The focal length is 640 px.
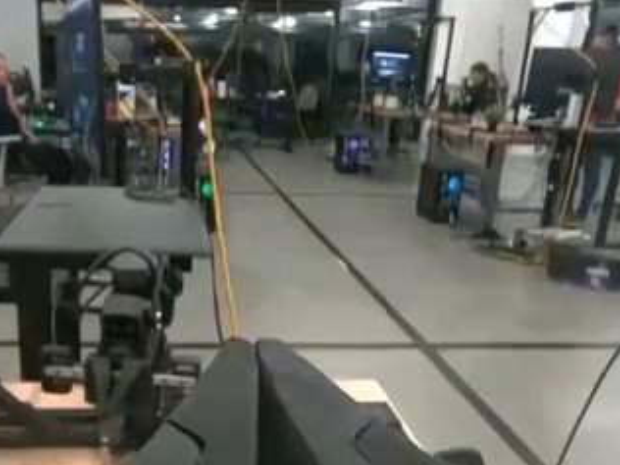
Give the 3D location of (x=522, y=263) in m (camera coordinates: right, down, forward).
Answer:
(1.506, 0.237, 4.933)

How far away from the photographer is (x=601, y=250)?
187.07 inches

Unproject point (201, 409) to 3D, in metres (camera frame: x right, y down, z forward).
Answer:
(-0.013, 0.021, 0.075)

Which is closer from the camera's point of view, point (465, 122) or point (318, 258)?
point (318, 258)

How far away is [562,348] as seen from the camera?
356.2cm

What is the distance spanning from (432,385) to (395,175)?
4299mm

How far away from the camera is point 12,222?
1.379m

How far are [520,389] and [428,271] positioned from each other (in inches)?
63.41

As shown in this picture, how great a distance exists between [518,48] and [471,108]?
26.93 inches

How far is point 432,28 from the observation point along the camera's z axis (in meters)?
6.334

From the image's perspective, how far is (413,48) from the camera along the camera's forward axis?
648.4 centimetres

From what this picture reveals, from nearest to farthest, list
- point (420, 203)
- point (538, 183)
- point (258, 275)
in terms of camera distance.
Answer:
point (258, 275)
point (538, 183)
point (420, 203)

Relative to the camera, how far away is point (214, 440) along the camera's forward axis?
0.067m

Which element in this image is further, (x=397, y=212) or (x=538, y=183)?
(x=397, y=212)

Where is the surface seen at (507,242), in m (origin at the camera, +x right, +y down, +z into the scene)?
(1.500, 0.086, 5.302)

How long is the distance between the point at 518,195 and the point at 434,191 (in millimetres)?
674

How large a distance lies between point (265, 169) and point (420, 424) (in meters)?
4.708

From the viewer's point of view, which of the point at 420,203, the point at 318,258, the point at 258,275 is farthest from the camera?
the point at 420,203

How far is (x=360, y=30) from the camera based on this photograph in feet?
21.315

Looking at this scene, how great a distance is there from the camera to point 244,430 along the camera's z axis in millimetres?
70

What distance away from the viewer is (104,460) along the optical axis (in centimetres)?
81.3

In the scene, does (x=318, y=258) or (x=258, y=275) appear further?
(x=318, y=258)

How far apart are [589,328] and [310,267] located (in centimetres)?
169.0
